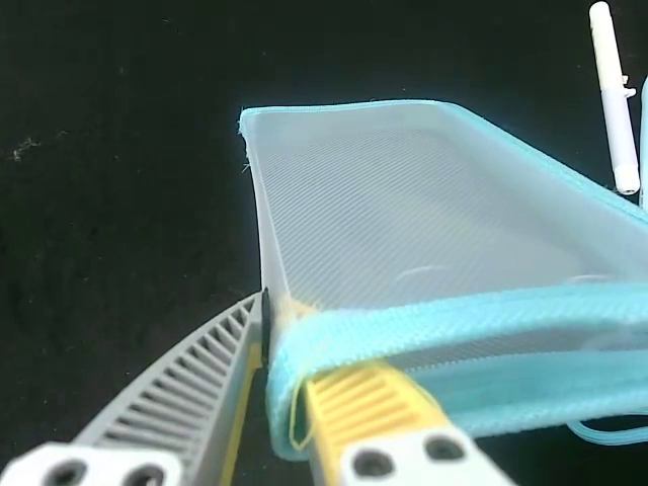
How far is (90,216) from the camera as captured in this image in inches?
13.00

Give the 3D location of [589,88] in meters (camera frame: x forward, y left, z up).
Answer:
(0.307, -0.178, 0.106)

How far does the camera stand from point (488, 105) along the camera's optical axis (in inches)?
12.48

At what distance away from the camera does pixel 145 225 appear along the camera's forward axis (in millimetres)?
318

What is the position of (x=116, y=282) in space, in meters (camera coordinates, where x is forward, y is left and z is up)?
(0.298, 0.135, -0.024)

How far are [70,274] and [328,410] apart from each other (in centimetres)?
27.9

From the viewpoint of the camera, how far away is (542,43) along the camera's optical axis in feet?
1.103

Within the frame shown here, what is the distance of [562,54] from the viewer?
1.073ft

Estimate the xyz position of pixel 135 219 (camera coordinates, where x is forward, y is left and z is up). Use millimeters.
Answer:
(322, 133, 19)

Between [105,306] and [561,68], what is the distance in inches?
13.63

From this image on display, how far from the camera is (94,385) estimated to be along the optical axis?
0.268 meters

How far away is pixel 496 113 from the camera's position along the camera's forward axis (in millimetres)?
312

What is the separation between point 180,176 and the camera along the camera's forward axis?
1.099 feet

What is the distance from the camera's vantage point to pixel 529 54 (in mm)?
333

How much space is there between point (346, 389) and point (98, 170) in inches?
12.78

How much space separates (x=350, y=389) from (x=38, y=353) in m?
0.267

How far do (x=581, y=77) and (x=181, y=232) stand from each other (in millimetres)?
292

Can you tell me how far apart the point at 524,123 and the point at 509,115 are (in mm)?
11
